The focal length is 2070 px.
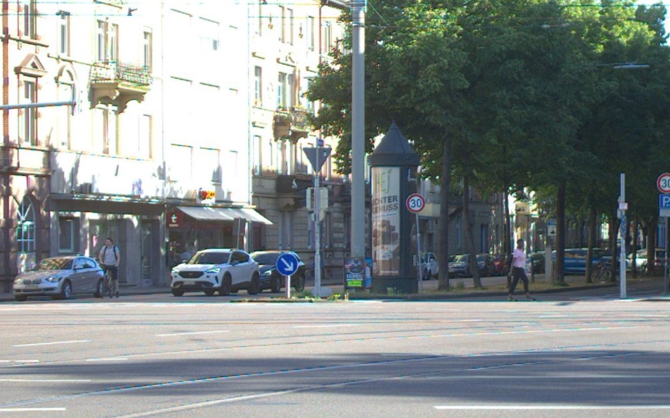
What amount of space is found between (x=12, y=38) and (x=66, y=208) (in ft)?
23.3

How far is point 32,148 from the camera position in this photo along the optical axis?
73.9 m

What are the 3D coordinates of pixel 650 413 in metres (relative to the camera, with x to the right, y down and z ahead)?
(2.56, 1.65, 16.69)

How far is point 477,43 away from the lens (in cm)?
6881

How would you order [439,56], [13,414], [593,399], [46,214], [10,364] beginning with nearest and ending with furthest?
[13,414] → [593,399] → [10,364] → [439,56] → [46,214]

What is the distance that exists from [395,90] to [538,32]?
508 centimetres

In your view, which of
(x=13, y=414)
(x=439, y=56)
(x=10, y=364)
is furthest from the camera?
(x=439, y=56)

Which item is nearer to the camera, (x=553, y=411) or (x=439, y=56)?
(x=553, y=411)

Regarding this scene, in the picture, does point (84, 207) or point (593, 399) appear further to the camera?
point (84, 207)

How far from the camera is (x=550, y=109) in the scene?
68.9m

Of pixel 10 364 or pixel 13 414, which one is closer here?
pixel 13 414

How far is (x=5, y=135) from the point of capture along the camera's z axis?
7235 cm

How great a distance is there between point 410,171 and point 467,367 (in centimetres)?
4359

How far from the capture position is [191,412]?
16.2 m

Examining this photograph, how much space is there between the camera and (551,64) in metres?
70.2

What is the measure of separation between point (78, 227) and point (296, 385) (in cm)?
5924

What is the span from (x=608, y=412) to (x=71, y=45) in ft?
204

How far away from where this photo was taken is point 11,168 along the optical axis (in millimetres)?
72577

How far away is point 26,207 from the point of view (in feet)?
242

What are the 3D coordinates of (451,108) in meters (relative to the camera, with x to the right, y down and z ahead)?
(3.83, -3.26, 67.54)

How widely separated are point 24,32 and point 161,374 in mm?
54690

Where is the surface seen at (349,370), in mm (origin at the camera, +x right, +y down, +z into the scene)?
(145, 1644, 21108)

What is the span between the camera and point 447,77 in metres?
66.3
